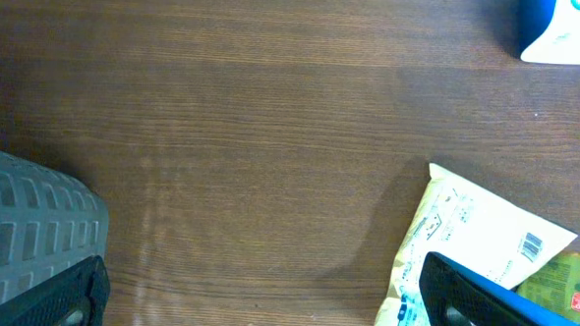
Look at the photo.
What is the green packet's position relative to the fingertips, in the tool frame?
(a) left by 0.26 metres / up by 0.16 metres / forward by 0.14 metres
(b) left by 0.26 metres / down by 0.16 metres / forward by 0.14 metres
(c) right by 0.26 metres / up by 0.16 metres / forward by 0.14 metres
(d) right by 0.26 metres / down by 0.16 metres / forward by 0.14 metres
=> d
